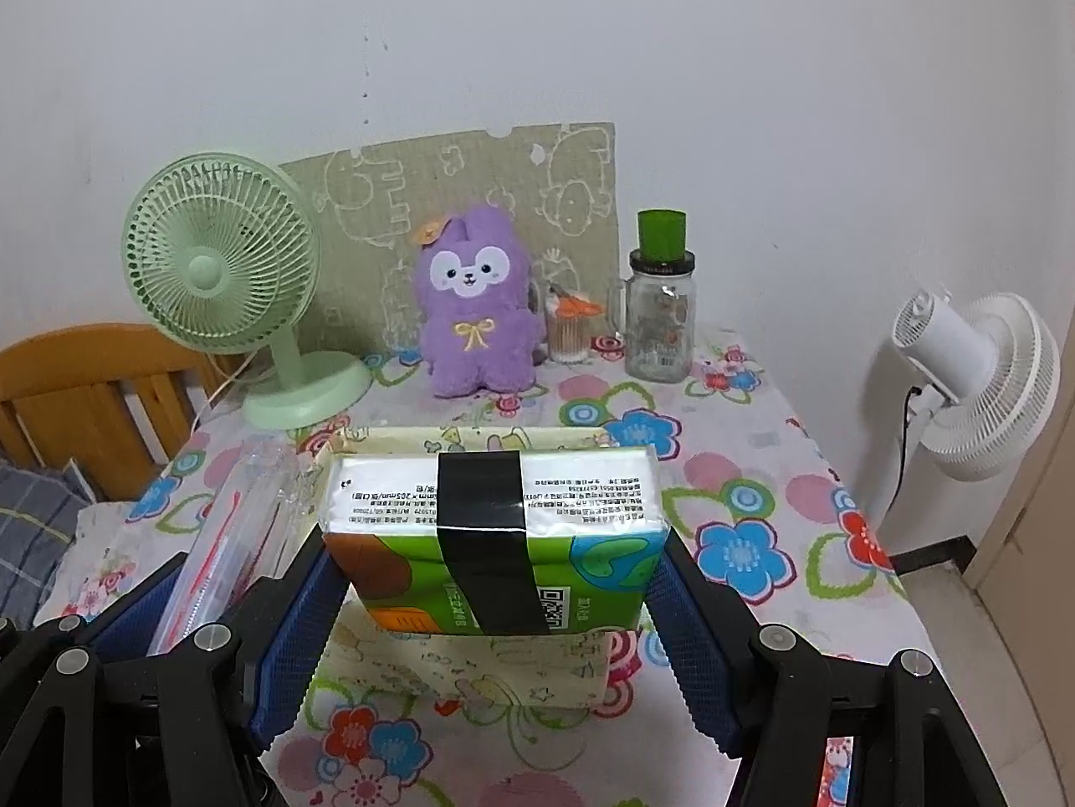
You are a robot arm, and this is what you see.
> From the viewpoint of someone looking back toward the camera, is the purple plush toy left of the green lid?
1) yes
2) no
2
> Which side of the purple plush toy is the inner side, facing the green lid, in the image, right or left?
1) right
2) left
1
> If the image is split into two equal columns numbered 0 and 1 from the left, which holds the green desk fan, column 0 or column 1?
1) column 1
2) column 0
2
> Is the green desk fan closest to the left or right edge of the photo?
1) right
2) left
2
